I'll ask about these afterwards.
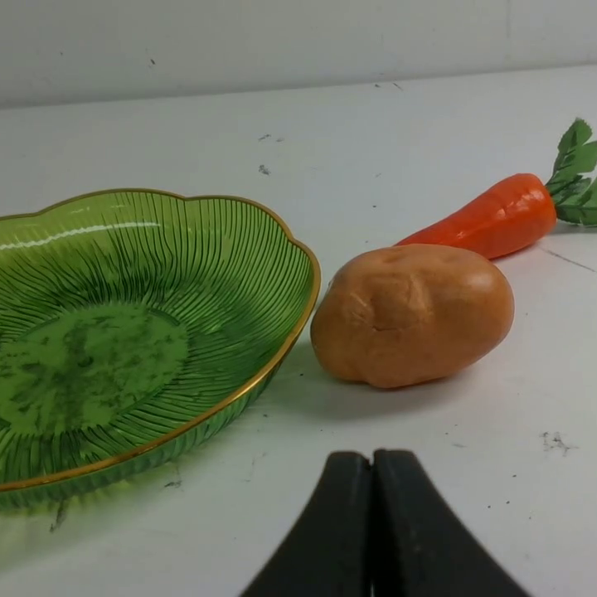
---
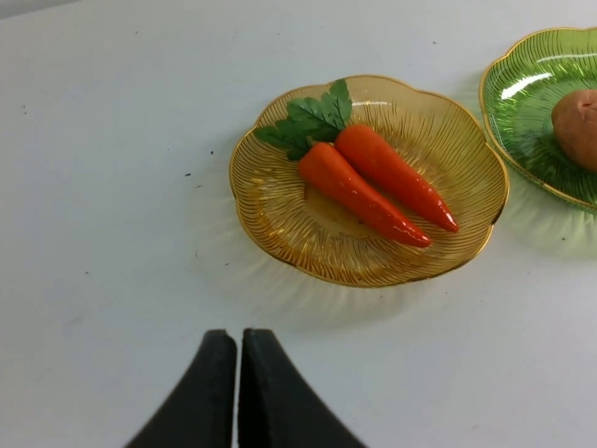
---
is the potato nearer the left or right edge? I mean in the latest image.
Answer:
right
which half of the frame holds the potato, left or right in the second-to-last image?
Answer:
right
